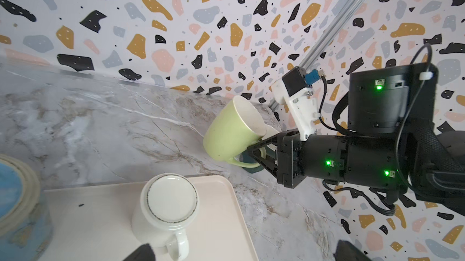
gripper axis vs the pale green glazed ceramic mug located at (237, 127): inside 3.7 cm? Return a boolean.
True
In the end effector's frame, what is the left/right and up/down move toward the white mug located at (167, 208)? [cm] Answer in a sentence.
Aligning the claw with the white mug located at (167, 208) in the tool frame takes 10.8 cm left and 9.1 cm down.
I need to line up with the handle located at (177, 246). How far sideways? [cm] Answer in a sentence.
Lining my fingers up with the handle located at (177, 246) takes a sideways move of 9.5 cm left.
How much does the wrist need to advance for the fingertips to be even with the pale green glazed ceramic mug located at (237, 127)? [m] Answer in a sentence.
The approach depth from the fingertips to the pale green glazed ceramic mug located at (237, 127) is about 0.213 m.
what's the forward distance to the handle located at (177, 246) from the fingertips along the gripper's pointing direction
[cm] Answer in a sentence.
Looking down the gripper's axis, the fingertips are behind the handle located at (177, 246) by 10.7 cm.
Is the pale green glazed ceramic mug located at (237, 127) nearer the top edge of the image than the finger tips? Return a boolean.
True.
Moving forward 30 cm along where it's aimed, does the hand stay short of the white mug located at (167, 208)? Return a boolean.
False
